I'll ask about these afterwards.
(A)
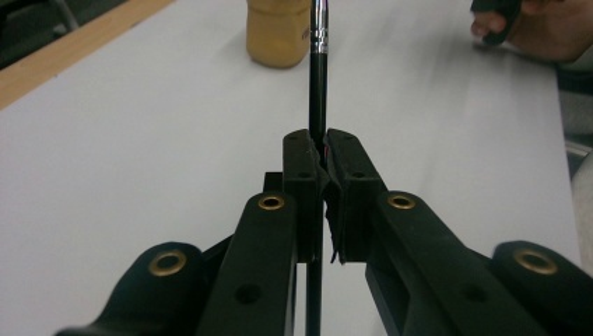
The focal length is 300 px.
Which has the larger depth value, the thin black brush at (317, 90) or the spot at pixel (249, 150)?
the spot at pixel (249, 150)
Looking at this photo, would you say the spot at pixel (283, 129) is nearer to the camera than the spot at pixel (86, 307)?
no
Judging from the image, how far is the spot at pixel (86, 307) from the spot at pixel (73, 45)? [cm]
37.0 cm
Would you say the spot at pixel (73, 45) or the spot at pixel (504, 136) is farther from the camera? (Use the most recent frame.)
the spot at pixel (73, 45)
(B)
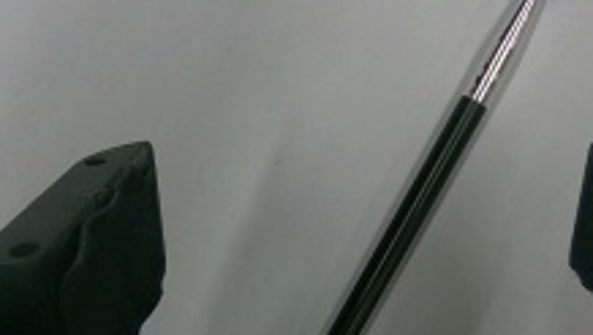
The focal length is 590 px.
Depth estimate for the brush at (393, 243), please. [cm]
12.8 cm
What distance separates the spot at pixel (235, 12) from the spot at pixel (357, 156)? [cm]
4.3 cm
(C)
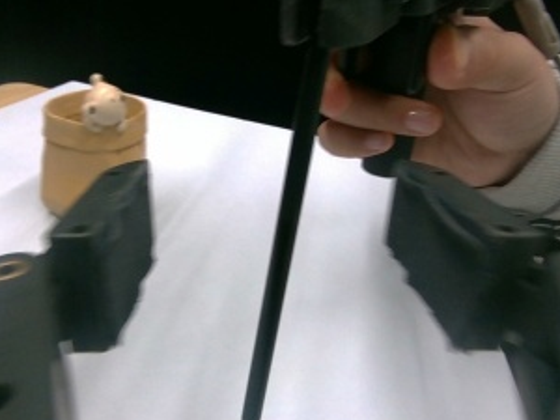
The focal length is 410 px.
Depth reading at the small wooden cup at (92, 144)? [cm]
26.1 cm
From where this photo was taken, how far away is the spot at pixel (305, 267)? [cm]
30.2 cm
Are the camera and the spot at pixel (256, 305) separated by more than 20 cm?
yes
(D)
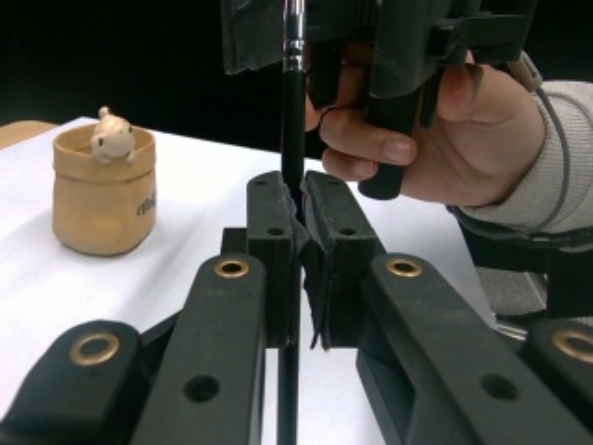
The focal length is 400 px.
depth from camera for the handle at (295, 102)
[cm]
9.6 cm
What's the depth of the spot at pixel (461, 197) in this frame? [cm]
25.0 cm
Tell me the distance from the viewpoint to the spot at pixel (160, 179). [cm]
42.6 cm
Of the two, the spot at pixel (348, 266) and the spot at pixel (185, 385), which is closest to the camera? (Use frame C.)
the spot at pixel (185, 385)
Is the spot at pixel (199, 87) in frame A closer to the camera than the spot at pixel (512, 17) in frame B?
no
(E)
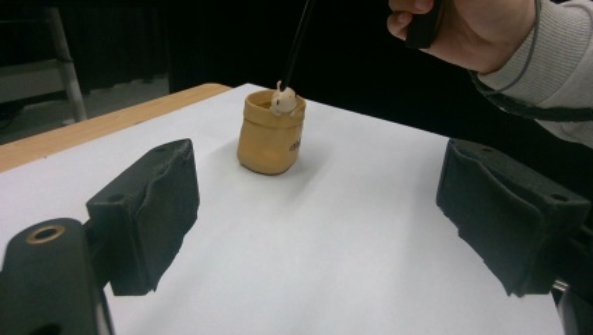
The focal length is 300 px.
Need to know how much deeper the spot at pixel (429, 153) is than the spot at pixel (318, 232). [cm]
18.5 cm
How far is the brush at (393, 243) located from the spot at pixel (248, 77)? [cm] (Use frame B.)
4.9 cm
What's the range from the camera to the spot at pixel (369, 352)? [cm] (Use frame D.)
8.2 cm
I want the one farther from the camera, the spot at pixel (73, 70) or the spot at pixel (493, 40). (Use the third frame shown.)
the spot at pixel (73, 70)
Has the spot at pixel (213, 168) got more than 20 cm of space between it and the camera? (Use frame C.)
yes
